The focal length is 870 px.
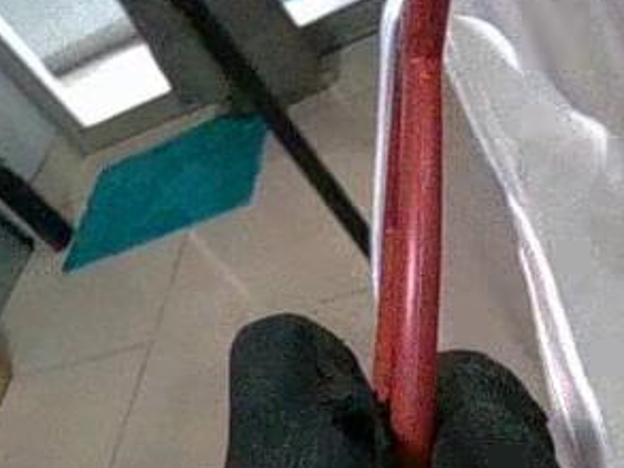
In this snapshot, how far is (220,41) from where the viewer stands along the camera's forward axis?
712mm

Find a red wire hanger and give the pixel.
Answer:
(427, 162)

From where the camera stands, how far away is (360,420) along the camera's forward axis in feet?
0.231

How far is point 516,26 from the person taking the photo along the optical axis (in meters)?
0.673

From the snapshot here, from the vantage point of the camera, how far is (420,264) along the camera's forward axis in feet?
0.270

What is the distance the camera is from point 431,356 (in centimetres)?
7.7
